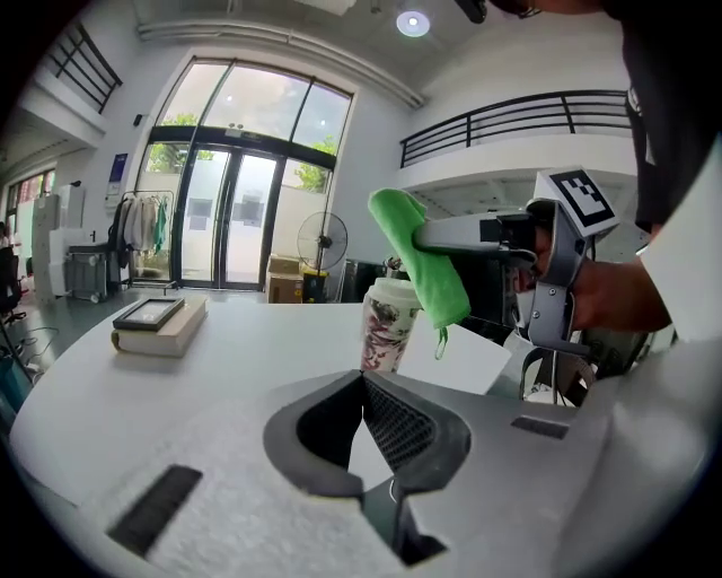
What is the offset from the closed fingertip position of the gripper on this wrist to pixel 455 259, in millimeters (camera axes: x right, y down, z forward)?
(95, -84, 62)

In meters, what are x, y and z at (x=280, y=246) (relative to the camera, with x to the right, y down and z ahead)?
(-1.475, -0.725, 2.879)

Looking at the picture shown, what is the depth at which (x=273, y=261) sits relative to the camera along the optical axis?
8.057ft

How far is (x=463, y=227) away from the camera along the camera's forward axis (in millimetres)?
126

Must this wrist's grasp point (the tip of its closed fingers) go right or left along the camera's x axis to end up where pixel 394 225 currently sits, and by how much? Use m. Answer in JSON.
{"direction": "right", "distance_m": 0.023}

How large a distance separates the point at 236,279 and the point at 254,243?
0.726 m

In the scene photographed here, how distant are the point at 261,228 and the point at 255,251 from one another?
409 mm

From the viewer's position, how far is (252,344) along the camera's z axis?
32.6cm

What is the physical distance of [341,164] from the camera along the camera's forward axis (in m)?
2.729

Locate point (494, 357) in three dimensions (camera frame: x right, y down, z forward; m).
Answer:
(0.417, 0.222, 0.431)

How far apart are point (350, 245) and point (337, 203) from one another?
81.6 centimetres

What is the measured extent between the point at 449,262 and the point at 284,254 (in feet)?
10.599

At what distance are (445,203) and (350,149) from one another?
2.577 meters

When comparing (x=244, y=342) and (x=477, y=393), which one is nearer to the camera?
(x=477, y=393)

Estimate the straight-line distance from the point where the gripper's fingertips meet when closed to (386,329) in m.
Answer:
0.139

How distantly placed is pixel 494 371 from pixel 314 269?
9.262 ft

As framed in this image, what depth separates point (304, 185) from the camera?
2790 millimetres

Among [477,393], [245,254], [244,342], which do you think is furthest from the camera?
[245,254]

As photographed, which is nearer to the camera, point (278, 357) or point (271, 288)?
point (278, 357)

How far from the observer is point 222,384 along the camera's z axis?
0.202 m

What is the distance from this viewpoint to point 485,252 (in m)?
0.119

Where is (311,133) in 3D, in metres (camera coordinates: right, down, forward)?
(-0.933, -2.878, 2.493)

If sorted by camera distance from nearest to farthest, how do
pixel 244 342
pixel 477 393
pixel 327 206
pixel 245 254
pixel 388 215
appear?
pixel 388 215 < pixel 477 393 < pixel 244 342 < pixel 245 254 < pixel 327 206

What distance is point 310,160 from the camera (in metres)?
2.649

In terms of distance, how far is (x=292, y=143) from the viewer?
2389mm

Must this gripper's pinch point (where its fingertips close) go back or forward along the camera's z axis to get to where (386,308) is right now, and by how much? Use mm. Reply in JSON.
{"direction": "forward", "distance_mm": 131}

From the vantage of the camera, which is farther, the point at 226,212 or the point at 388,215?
the point at 226,212
